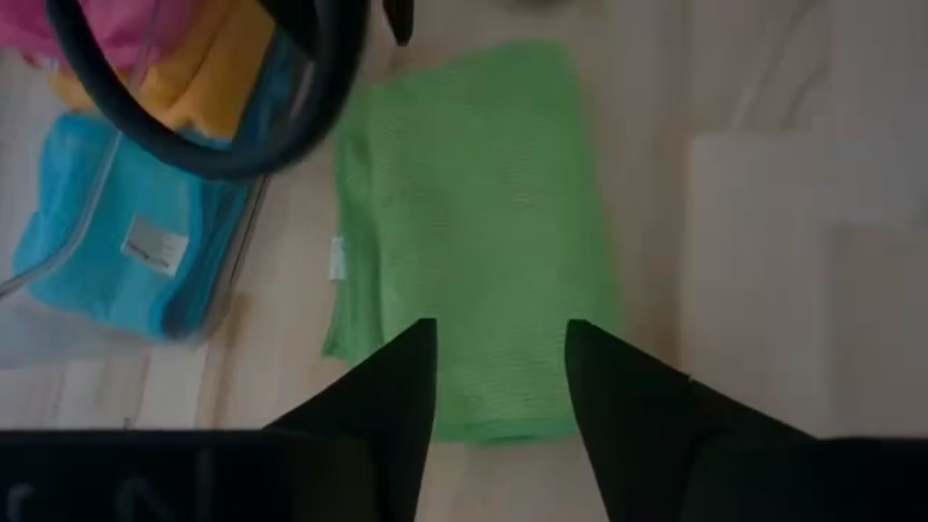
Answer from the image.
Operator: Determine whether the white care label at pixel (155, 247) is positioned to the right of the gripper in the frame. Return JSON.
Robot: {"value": false}
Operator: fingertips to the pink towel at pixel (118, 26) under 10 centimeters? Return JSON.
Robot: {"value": false}
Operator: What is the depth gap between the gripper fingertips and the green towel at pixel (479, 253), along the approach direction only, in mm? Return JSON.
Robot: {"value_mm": 81}
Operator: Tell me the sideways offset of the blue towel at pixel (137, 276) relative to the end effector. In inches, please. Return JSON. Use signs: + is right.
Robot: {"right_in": -7.0}
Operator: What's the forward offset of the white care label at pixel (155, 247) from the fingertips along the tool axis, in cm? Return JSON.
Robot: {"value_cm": 12.7}
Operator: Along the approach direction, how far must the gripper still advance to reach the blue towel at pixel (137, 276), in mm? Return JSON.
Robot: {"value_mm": 122}
